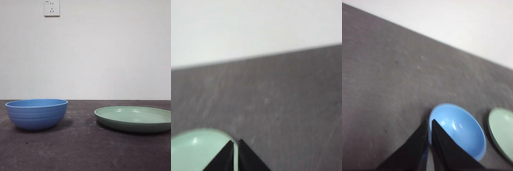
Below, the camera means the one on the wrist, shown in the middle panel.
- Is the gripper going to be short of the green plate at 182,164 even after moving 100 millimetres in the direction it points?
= yes
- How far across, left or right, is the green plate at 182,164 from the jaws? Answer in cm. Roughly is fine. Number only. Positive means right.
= -10
